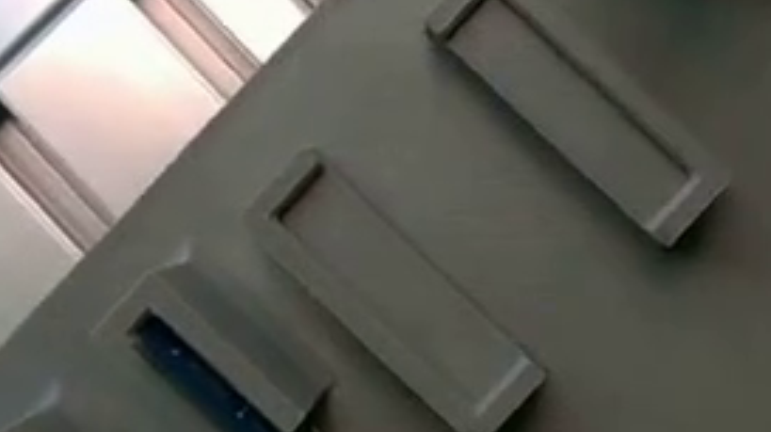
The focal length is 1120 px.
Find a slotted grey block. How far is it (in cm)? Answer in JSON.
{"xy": [526, 55], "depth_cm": 19.6}
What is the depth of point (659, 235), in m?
0.19
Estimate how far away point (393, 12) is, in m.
0.21
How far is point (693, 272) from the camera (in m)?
0.20
